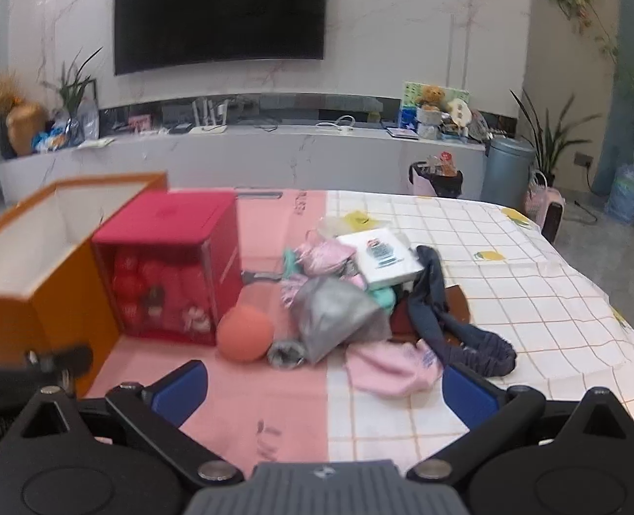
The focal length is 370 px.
> Which object lies further away from the lens, the pink cloth seen at [391, 368] or the spot at pixel [592, 245]?
spot at pixel [592, 245]
> Guess how far the white booklet seen at [379, 258] is from the lens. Report lengths in inches.
16
> please estimate depth for the spot at pixel [121, 417]
Report lengths in inches.
3
> Tell me how far into the scene the spot at pixel [527, 82] sits, measured from the camera. Report lengths in inches.
67
